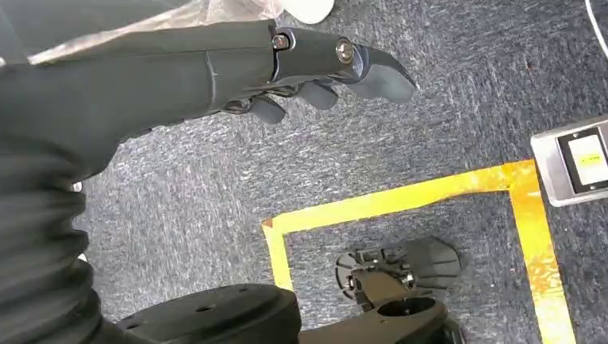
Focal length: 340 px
From the camera, point (321,204) is more distant than point (424,21) by 3.7 inches.
From the camera, point (405,228) is more distant than point (509,166) by 3.2 inches.
Seen from the camera, point (436,206) lies at a depth of 22.8 inches.
The scene depth at point (468,24) is 22.0 inches.
From the look of it, point (563,83) is 19.4 inches from the camera.
Taking depth into account, point (405,228) and point (563,83) are 13.1 inches apart.
